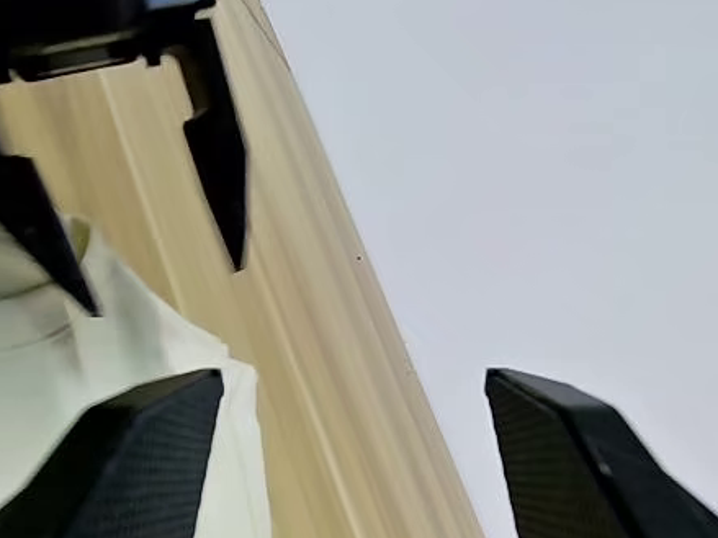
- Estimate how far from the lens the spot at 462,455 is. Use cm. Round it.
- Approximately 59 centimeters.
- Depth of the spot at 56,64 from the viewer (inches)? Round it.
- Approximately 7 inches.
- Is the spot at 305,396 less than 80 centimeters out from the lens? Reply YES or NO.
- YES.
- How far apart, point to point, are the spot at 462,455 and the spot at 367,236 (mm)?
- Approximately 301 millimeters.
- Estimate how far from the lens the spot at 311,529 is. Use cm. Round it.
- Approximately 31 centimeters.
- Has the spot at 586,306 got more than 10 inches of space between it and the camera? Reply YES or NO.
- YES.
